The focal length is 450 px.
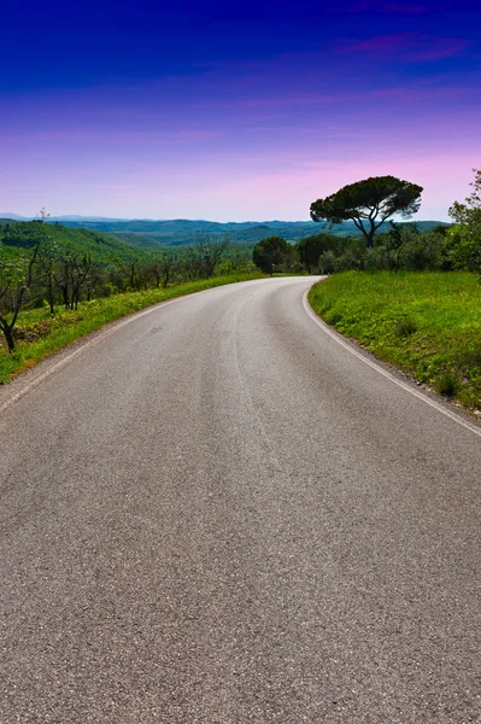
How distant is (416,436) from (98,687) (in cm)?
501

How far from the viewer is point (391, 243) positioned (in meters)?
37.5

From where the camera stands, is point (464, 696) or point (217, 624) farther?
point (217, 624)

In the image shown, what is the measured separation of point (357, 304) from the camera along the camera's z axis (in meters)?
17.4

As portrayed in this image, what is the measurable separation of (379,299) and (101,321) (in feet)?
34.4

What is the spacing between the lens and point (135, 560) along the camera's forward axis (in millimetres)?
3730

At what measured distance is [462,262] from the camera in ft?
32.0

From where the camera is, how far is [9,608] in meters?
3.22

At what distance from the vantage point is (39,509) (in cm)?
446

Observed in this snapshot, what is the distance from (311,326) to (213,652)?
13454mm

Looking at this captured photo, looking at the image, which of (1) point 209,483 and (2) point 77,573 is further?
(1) point 209,483

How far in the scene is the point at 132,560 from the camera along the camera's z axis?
12.3 ft

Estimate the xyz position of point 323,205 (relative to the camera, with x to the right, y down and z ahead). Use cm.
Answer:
(996, -1868, 5403)

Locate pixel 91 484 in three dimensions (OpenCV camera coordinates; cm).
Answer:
(-164, 134, 495)

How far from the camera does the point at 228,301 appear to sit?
75.7 ft

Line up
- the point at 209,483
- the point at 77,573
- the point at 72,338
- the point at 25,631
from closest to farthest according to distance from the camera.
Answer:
1. the point at 25,631
2. the point at 77,573
3. the point at 209,483
4. the point at 72,338

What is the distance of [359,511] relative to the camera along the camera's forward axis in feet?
14.6

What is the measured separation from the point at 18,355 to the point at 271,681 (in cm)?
1032

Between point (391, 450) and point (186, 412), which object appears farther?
point (186, 412)

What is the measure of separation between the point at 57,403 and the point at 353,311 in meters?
11.6

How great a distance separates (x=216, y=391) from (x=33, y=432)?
3.13 metres

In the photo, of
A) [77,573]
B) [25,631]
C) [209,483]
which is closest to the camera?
[25,631]

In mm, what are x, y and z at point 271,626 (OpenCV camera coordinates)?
(211, 1780, 3037)
